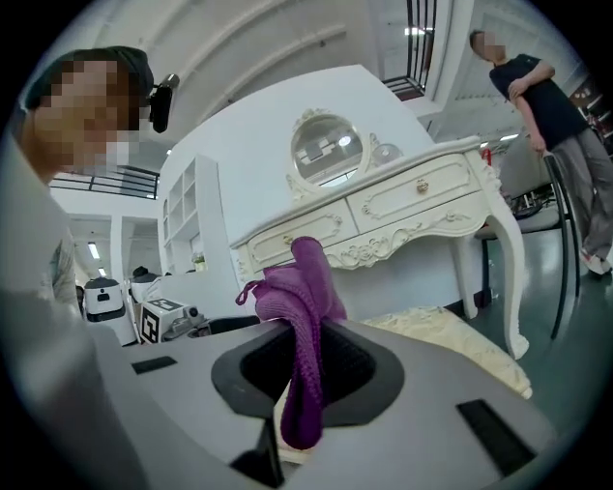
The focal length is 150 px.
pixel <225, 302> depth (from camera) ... 1.025 metres
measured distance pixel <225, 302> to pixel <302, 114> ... 1.579 metres
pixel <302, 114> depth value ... 0.900 metres
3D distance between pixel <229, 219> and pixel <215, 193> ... 0.320 metres
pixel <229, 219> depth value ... 1.203 metres
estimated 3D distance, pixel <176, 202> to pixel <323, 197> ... 1.822 metres
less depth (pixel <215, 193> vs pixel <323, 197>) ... pixel <323, 197>
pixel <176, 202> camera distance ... 1.326 metres
